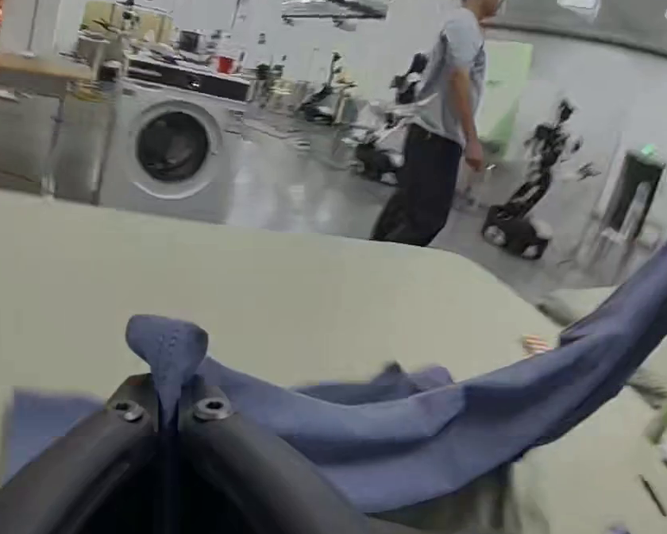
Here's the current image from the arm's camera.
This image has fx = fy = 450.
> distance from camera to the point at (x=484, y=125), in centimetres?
556.7 cm.
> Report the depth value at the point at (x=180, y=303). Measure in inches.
27.2 in.
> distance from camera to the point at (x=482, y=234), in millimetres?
4714 mm.
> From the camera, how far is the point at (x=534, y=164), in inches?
174.3 in.
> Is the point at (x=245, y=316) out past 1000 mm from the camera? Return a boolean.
False
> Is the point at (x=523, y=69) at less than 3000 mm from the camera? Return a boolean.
False
